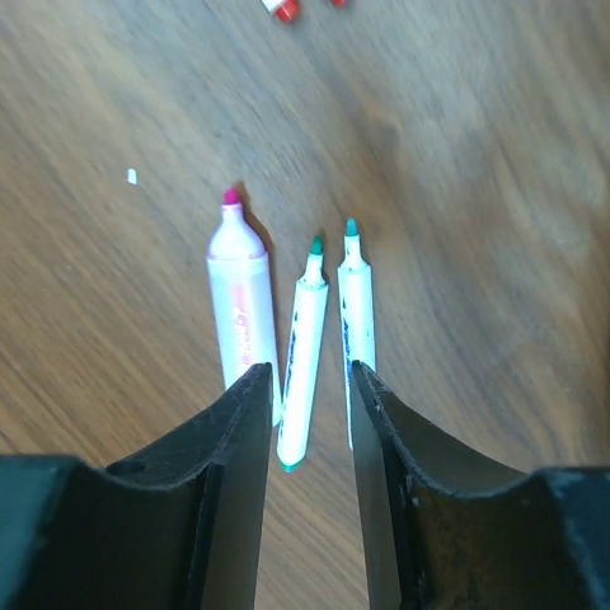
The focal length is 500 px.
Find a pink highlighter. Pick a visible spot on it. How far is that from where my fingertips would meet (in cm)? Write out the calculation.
Where the fingertips would meet: at (309, 373), depth ≈ 14.9 cm
Pink highlighter: at (237, 254), depth ≈ 18.8 cm
Ahead = object depth - fingertip depth = 18.8 - 14.9 = 3.9 cm
Right of the fingertips ≈ -2.7 cm
Down from the fingertips ≈ -4.0 cm
Total distance = √(ahead² + right² + down²) = √(3.9² + (-2.7)² + (-4.0)²) = 6.2 cm
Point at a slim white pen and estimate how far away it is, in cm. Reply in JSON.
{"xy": [310, 289], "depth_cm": 19.6}
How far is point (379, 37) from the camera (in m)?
0.165
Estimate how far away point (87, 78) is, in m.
0.179
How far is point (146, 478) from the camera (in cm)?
6.8
